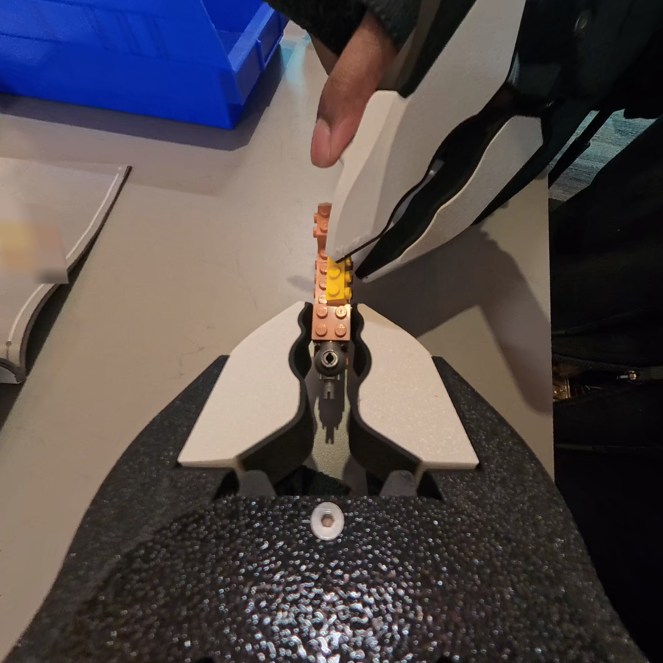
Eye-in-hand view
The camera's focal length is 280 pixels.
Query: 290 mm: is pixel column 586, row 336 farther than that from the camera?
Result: no
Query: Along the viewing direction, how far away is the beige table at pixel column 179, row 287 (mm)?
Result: ~199 mm
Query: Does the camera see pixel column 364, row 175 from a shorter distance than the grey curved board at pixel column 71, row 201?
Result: yes
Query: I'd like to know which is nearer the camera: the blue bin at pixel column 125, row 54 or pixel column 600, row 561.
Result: pixel column 600, row 561
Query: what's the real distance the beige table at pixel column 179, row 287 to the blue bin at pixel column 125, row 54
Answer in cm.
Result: ~20.4 cm
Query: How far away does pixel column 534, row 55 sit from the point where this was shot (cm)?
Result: ~9.8 cm
